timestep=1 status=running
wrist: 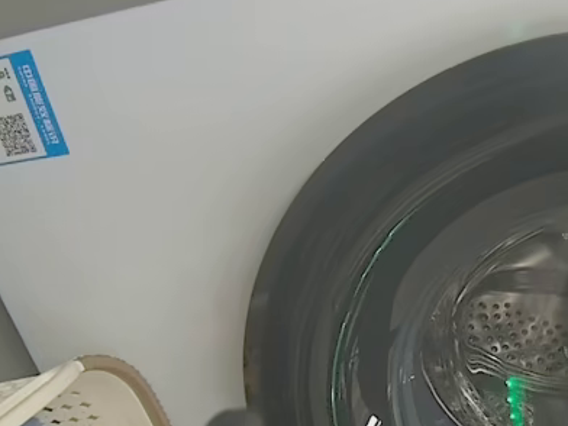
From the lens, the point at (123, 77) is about 495 millimeters away.
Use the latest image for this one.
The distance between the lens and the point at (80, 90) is 508 millimeters.
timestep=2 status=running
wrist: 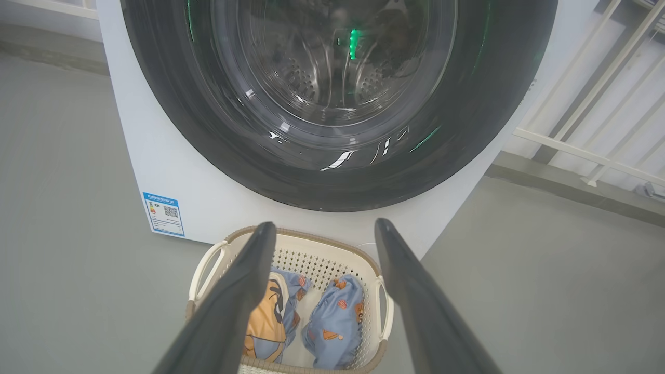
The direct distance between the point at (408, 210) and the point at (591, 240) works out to 1150 millimeters.
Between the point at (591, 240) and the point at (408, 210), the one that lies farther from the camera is the point at (591, 240).
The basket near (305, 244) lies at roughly 510 millimeters from the camera.
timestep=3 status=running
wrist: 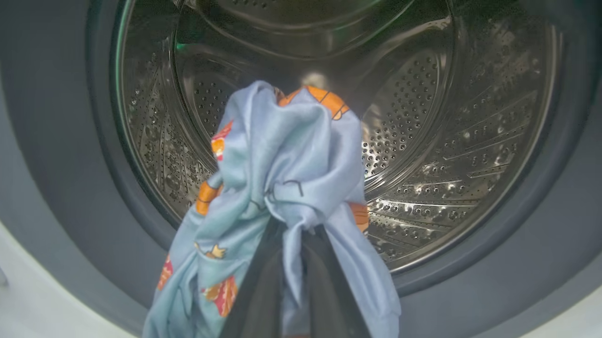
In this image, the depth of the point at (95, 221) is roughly 131 millimeters.
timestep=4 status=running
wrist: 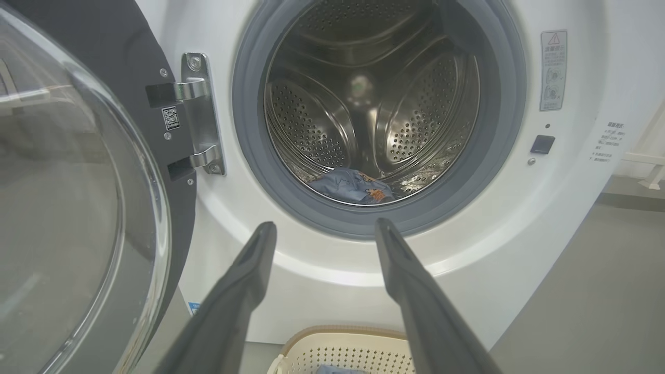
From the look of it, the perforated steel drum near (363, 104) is 617 millimeters from the camera.
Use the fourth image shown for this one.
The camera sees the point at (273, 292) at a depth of 425 millimeters.
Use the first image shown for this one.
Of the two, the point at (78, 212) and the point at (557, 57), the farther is the point at (78, 212).
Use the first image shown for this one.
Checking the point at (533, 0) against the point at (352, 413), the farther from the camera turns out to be the point at (352, 413).
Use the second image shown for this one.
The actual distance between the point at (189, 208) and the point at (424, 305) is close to 533 millimeters.
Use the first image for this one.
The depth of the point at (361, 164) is 427 millimeters.
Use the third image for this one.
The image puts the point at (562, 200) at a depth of 135 millimeters.
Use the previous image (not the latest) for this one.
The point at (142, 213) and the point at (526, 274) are 275 millimeters apart.
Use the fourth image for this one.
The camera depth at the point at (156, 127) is 230 millimeters.
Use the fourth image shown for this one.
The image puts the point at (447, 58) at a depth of 565 millimeters.
